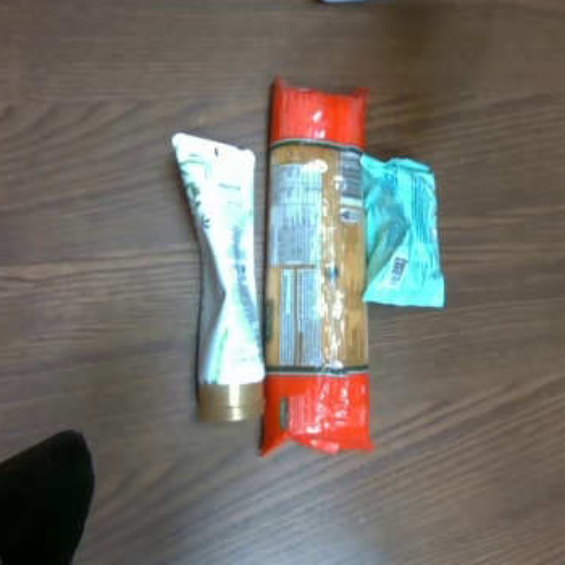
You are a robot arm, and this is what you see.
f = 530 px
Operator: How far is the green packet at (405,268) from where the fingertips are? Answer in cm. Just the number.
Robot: 34.7
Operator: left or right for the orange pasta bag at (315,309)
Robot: left
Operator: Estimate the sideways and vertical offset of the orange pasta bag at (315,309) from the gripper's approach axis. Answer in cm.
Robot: left: 3.3 and down: 12.9
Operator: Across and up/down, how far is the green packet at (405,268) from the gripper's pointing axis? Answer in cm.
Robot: right: 3.9 and down: 11.5
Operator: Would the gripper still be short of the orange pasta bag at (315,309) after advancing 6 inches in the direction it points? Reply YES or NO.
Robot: YES
